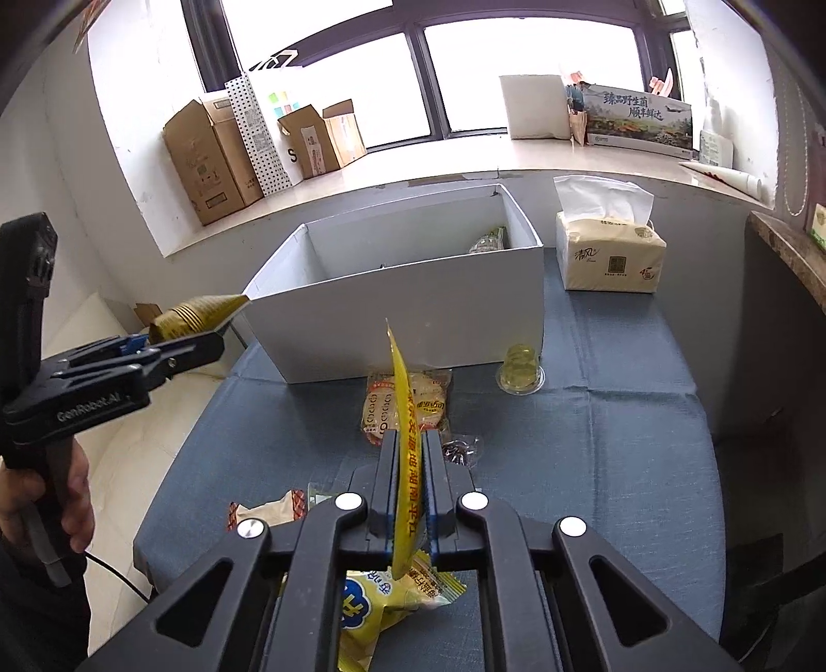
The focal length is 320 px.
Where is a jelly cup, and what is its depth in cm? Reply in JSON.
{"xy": [521, 370], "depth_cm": 27.1}
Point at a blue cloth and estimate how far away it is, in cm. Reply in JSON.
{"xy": [619, 440], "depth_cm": 21.1}
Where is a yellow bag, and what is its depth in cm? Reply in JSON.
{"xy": [381, 605], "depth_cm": 13.2}
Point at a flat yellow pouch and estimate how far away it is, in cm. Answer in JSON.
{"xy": [406, 413], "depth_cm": 10.0}
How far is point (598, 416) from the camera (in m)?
0.23
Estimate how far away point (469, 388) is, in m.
0.29
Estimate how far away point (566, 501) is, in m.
0.19
